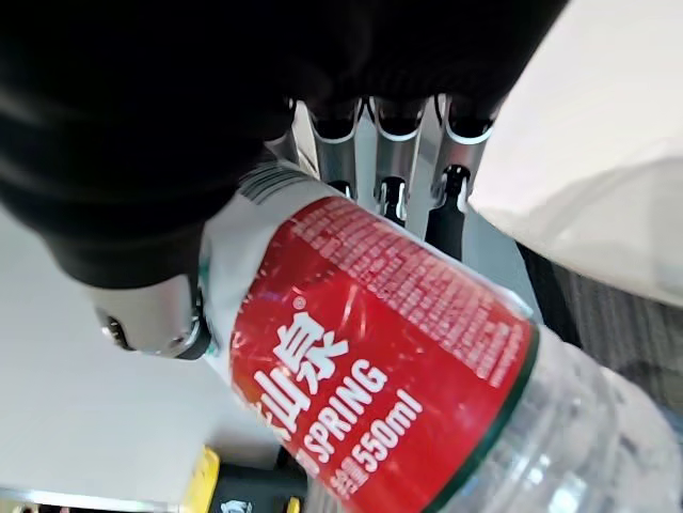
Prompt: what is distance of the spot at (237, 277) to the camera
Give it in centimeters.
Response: 8.3 cm

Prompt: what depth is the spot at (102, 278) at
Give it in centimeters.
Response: 6.4 cm

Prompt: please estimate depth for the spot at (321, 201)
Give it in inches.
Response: 3.6 in

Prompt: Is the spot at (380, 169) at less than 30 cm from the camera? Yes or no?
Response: yes

